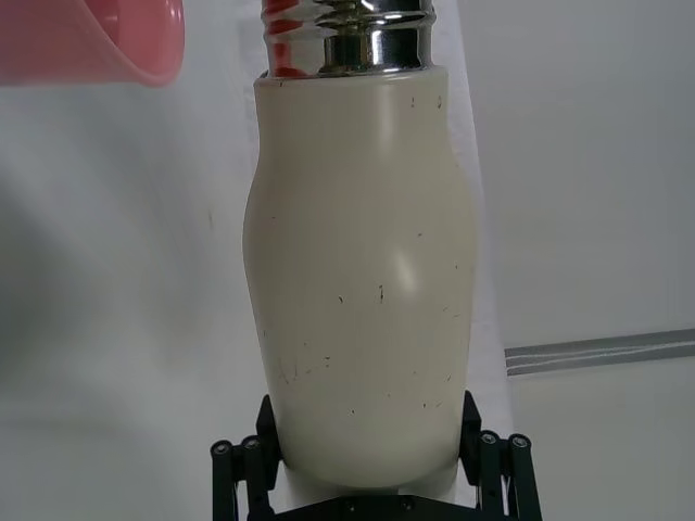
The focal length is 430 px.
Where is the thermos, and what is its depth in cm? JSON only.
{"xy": [361, 282], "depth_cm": 10.9}
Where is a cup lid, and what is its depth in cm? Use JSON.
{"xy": [92, 45], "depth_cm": 8.4}
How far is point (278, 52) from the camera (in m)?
0.10
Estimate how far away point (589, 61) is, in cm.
71.0
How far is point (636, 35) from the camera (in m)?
0.70
